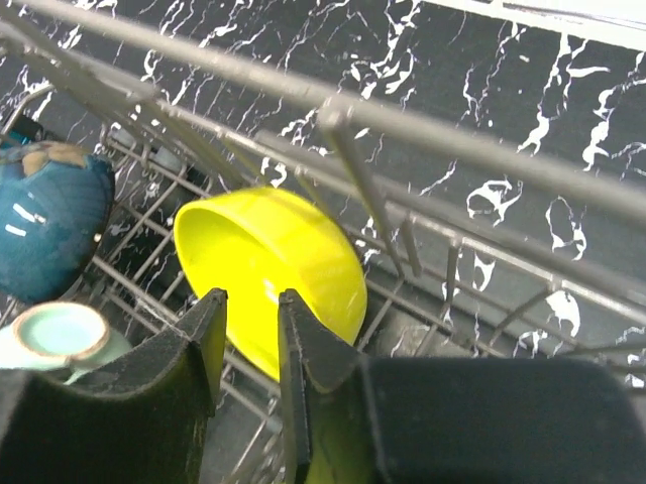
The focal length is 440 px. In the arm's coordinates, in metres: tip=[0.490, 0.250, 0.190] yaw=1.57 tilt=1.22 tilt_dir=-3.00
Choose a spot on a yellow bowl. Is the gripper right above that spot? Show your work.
Yellow bowl: pixel (294, 244)
Going straight down, the gripper lands at: (344, 345)
Error right in the picture ≈ 0.008 m (measured in the arm's xy plane; from this camera angle, the point appears left of the landing spot)
Error up in the picture ≈ 0.027 m
Picture right, in the arm's axes = (cos(yaw), sin(yaw)) = (cos(1.57), sin(1.57)) = (0.001, 1.000)
Picture up, in the arm's axes = (-sin(yaw), cos(yaw)) = (-1.000, 0.001)
Move = error right × picture right + error up × picture up = 0.008 × (0.001, 1.000) + 0.027 × (-1.000, 0.001) = (-0.027, 0.008) m
Target = tip + move = (0.490, 0.250) + (-0.027, 0.008) = (0.463, 0.258) m
Length of the move = √((-0.027)² + 0.008²) = 0.028 m
Lined up (within 0.02 m)? 0.028 ≥ 0.02, so no
